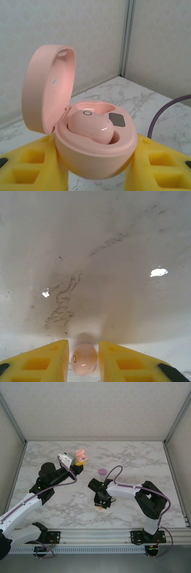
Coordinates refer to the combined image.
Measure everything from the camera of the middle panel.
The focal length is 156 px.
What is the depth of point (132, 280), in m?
0.074
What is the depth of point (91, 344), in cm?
9.7
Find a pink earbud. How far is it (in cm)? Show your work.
Position in the image: (83, 359)
Endpoints: (72, 358), (97, 360)
Size in pixels = sqrt((97 - 72)^2 + (360 - 358)^2) = 25 px
Real size: about 1.5 cm
Depth = focal length * real size / size in pixels = 156 * 1.5 / 25 = 9.4 cm
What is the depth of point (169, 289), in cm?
7.4
